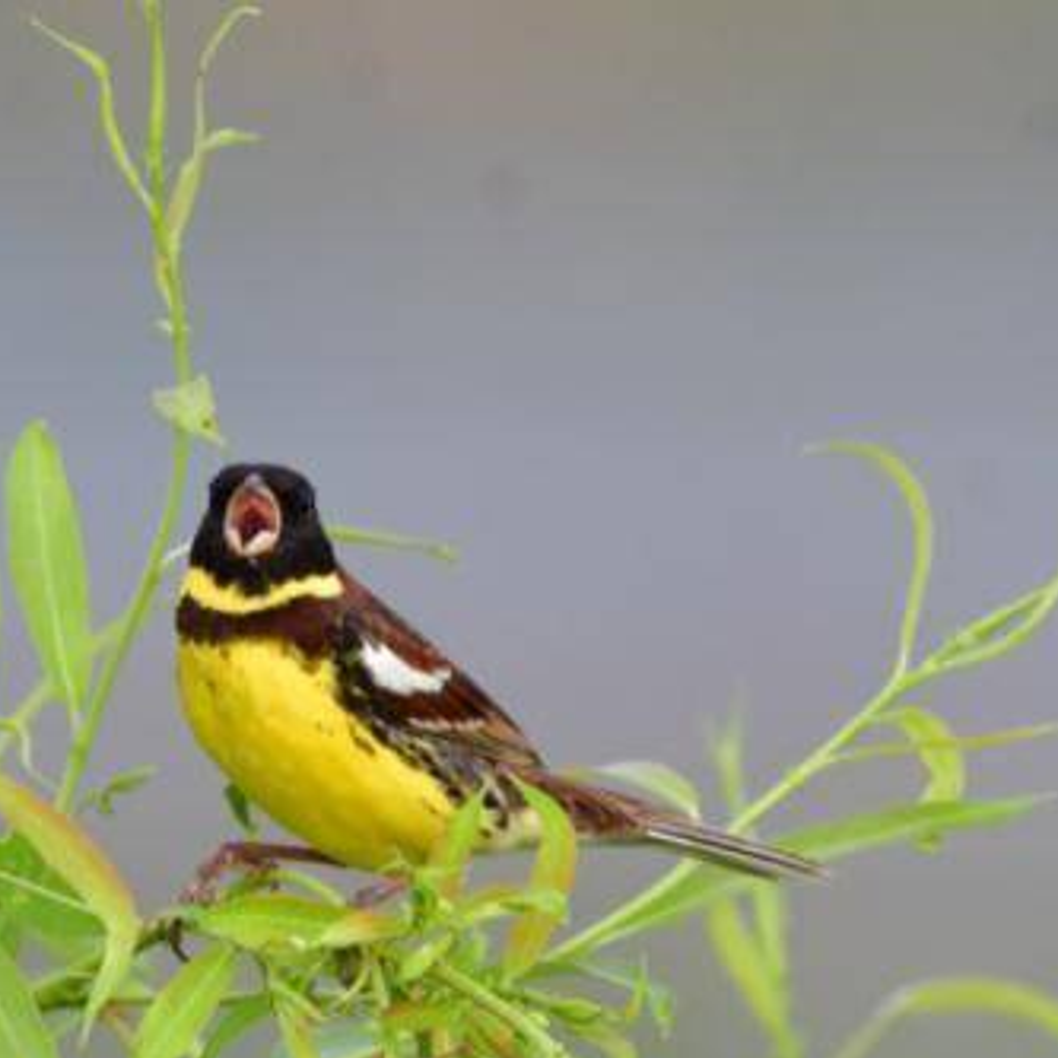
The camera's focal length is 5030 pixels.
### Tell me the distance from the viewpoint to the bird located at (366,713). Answer in millimeters.
981 millimeters

